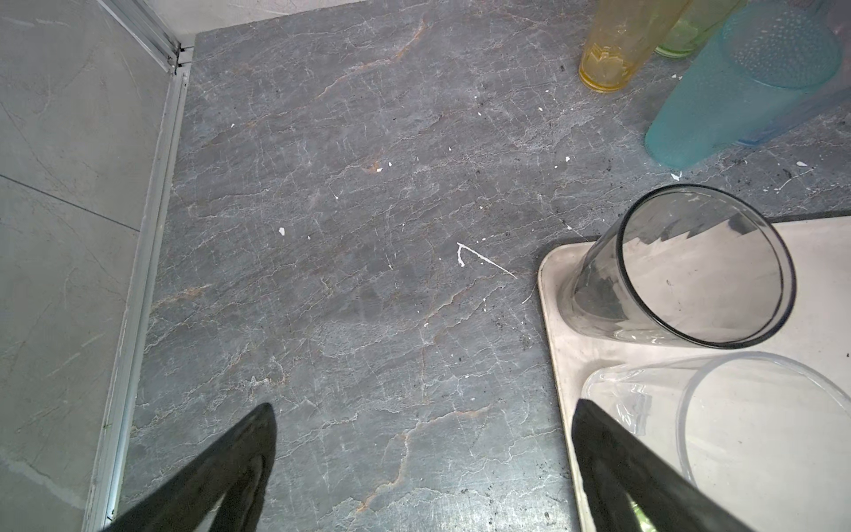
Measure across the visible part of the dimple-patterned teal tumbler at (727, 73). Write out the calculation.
Physical size ≈ 7.7 cm
Edge pixels: (707, 43), (762, 124)
Size in pixels = √((762 - 707)² + (124 - 43)²) = 98 px
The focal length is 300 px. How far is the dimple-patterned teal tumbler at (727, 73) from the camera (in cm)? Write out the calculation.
Depth = focal length · physical size / size in pixels = 300 · 7.7 / 98 = 23.6 cm
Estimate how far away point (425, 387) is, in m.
0.28
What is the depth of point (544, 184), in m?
0.33
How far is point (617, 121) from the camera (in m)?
0.35
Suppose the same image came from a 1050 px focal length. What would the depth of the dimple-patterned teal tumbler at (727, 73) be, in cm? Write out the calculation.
Depth = focal length · physical size / size in pixels = 1050 · 7.7 / 98 = 82.5 cm
